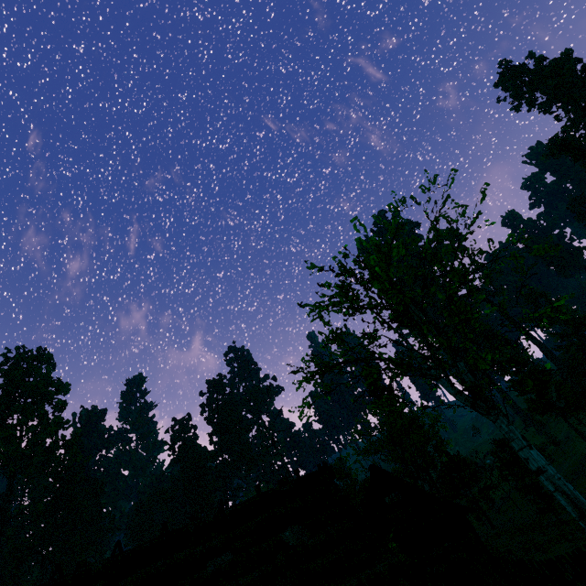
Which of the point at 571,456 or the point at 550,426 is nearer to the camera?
the point at 571,456

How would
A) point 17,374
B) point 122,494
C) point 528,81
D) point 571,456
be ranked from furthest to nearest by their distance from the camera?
1. point 122,494
2. point 17,374
3. point 528,81
4. point 571,456

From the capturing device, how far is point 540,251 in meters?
13.8

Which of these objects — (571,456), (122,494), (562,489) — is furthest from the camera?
(122,494)

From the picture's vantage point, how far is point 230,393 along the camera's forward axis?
74.2 meters

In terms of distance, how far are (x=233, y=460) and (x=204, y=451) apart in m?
6.54

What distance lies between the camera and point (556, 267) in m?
69.4

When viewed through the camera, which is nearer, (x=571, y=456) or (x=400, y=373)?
(x=400, y=373)

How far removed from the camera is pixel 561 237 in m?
77.9

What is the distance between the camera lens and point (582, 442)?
37.8 metres

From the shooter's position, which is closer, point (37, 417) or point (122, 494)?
point (37, 417)

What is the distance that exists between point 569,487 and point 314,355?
32.7 ft

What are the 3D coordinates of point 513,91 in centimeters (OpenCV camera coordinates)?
(4343, -3981, 5778)

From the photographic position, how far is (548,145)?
52125 millimetres

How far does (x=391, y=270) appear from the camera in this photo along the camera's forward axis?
19.2 metres

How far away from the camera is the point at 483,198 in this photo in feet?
41.3

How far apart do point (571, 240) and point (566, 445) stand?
5748cm

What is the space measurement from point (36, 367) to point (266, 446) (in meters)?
49.8

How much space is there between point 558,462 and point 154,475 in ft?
287

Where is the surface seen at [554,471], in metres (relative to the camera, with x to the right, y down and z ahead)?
(8.77, 5.97, 9.83)

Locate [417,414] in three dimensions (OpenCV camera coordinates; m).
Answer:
(13.11, 12.82, 30.95)

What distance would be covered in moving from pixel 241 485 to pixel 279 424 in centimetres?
1648

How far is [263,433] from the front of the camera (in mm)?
67750
